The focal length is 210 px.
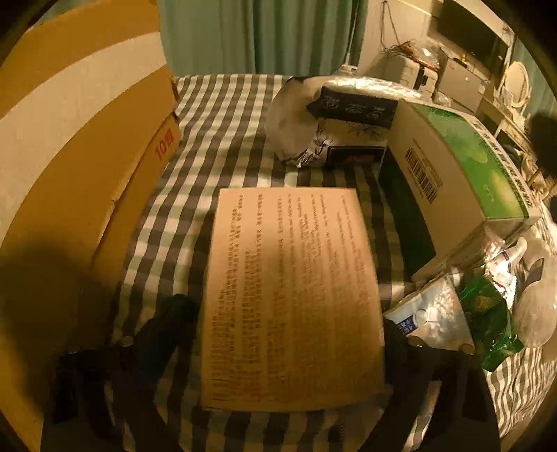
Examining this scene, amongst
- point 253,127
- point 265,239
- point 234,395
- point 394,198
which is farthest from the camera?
point 253,127

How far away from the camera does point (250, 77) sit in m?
0.24

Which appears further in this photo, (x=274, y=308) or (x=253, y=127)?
(x=253, y=127)

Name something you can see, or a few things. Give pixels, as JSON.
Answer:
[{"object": "tan sheet", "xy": [292, 296]}, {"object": "cardboard box", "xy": [70, 146]}]

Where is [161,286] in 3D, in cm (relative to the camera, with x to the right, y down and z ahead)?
(-6.5, 2.9, 11.3)

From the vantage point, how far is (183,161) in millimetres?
167

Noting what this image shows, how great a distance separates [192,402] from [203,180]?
0.15 metres

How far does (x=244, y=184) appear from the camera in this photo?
0.494ft

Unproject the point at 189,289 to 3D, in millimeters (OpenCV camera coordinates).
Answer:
(-45, 29, 111)

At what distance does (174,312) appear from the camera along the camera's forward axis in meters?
0.09

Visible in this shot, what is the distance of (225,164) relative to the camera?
163 millimetres

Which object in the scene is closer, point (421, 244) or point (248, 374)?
point (248, 374)

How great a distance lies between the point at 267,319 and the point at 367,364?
46 mm

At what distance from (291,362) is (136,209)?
0.448 feet

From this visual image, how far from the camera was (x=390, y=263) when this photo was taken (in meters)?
0.12

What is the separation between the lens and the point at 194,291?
4.36 inches

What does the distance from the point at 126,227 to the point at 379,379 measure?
0.17 metres

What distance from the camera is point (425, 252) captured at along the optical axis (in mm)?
96
